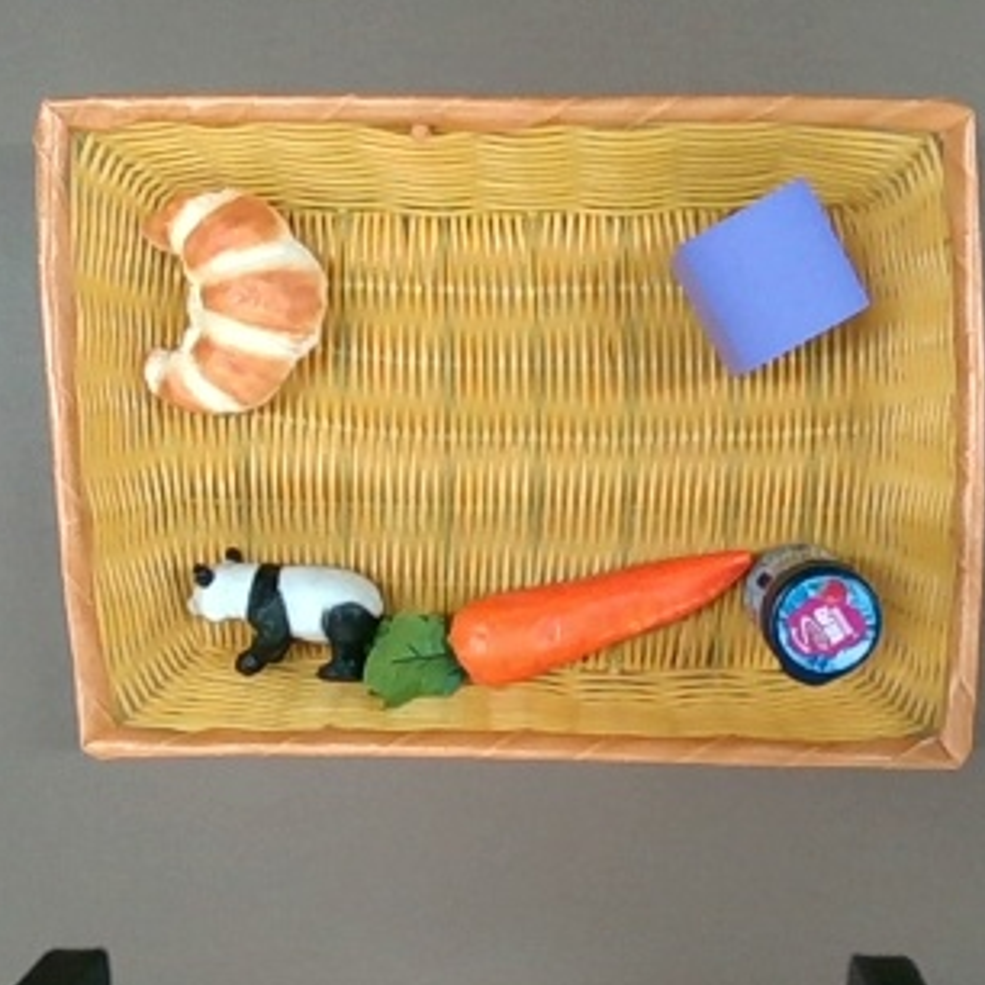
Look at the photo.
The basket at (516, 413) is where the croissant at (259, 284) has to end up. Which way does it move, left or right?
right
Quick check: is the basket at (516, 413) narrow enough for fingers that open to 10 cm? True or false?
false
